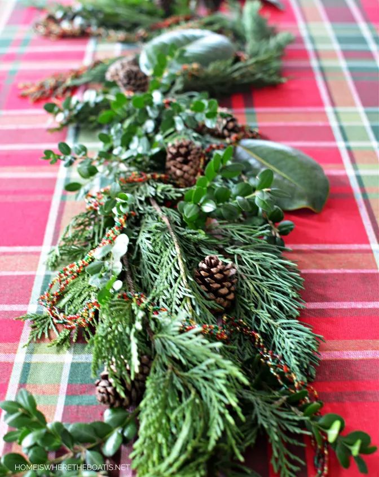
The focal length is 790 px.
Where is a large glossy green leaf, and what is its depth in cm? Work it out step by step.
Location: (286, 172)
Opposite edges: (241, 140), (326, 199)
Size in pixels = √((326 − 241)² + (199 − 140)²) = 103 px
Real size ≈ 13.0 cm
Distance = focal length × real size / size in pixels = 790 × 13.0 / 103 = 99.7 cm
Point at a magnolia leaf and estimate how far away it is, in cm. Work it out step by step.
Location: (189, 47)
Opposite edges: (140, 53), (232, 43)
Size in pixels = √((232 − 140)² + (53 − 43)²) = 93 px
Real size ≈ 13.8 cm
Distance = focal length × real size / size in pixels = 790 × 13.8 / 93 = 117.2 cm
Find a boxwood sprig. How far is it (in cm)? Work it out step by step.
Location: (234, 197)
Opposite edges: (191, 187), (292, 223)
Size in pixels = √((292 − 191)² + (223 − 187)²) = 107 px
Real size ≈ 12.4 cm
Distance = focal length × real size / size in pixels = 790 × 12.4 / 107 = 91.6 cm
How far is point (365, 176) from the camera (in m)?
1.050
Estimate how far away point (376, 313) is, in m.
0.877
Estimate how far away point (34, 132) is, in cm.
112.7
